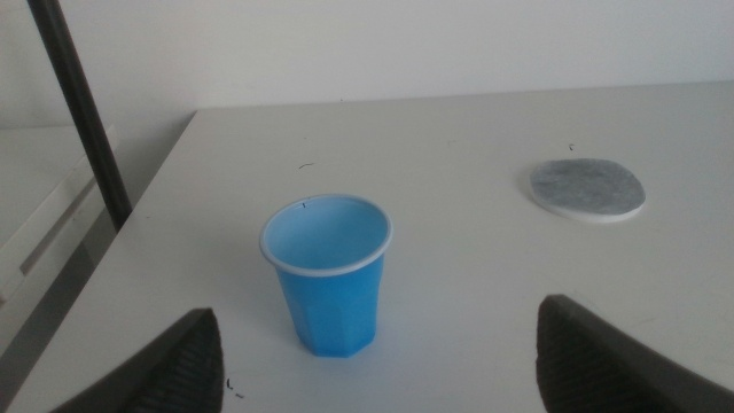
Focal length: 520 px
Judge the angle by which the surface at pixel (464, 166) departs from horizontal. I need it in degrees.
0 degrees
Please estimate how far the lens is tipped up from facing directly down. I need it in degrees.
56 degrees
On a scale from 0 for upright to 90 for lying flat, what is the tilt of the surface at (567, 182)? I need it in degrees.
89 degrees
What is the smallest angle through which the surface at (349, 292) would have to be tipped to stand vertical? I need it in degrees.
8 degrees
